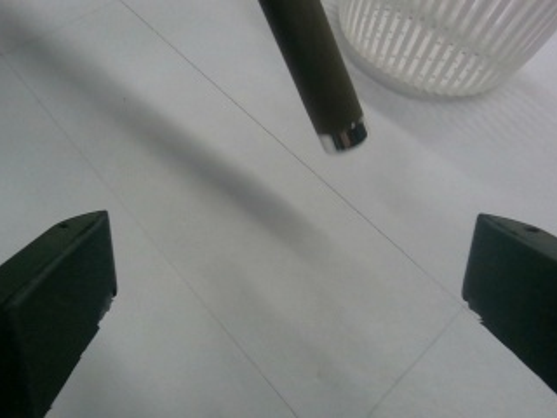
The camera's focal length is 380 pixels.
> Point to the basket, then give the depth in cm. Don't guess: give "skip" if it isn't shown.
(449, 42), 20.9 centimetres
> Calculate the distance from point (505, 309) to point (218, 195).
About 14.8 centimetres apart.
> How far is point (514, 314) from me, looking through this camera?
About 8.0 centimetres.
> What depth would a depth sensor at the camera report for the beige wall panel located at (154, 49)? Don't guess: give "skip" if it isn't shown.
skip
